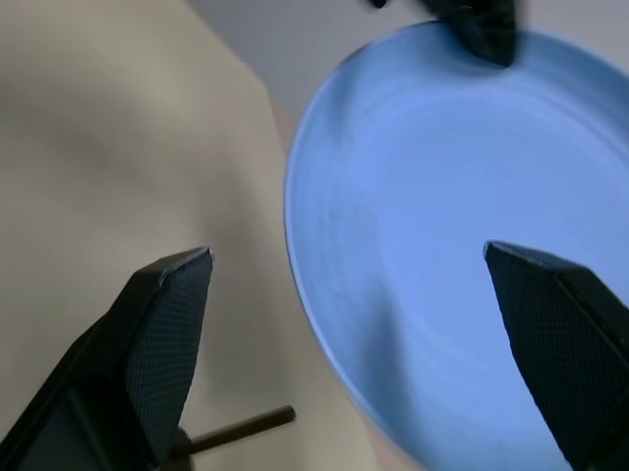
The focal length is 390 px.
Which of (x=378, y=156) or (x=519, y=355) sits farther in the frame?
(x=378, y=156)

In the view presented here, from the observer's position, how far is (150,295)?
0.07 m

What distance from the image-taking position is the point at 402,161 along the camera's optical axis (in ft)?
0.54

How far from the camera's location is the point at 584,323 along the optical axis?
6.6 cm

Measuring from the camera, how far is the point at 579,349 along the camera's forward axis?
6.7 centimetres

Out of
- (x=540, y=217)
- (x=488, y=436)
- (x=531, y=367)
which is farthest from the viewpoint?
(x=540, y=217)

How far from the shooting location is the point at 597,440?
0.06 meters

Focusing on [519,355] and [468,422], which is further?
[468,422]

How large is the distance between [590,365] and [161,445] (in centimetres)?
7.6

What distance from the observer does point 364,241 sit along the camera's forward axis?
0.472 ft

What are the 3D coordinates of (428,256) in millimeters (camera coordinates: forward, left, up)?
(147, -45, -8)

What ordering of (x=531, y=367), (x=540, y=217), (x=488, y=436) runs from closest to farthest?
(x=531, y=367) < (x=488, y=436) < (x=540, y=217)

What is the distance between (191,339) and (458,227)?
0.11m

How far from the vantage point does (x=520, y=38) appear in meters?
0.17

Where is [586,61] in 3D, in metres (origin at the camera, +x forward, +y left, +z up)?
(0.187, -0.135, 0.086)

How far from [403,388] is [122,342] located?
0.09 m

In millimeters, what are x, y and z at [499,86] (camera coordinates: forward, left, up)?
(189, -93, 73)

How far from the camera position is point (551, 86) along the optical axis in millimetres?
191

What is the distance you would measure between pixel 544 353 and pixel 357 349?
0.06 metres

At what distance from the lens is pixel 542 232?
0.16m

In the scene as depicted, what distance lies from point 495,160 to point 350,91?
0.07 meters

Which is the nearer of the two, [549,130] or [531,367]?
[531,367]

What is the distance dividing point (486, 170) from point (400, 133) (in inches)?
1.68
